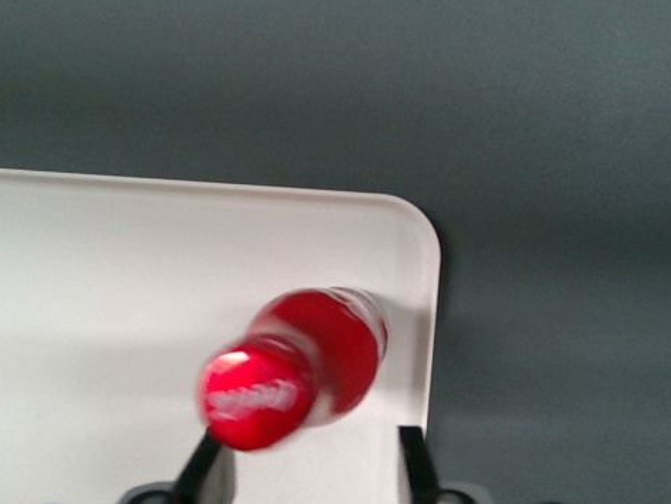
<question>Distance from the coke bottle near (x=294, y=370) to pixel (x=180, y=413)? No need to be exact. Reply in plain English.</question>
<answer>The direct distance between pixel (x=180, y=413) and the coke bottle near (x=294, y=370) works out to 22 centimeters.</answer>
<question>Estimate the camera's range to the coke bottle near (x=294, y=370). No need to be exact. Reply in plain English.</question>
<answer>Seen from the camera, the coke bottle near (x=294, y=370) lies at a depth of 13 centimeters.</answer>
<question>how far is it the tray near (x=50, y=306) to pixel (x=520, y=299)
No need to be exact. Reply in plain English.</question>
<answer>Going straight from the tray near (x=50, y=306) to pixel (x=520, y=299) covers 28 centimeters.</answer>
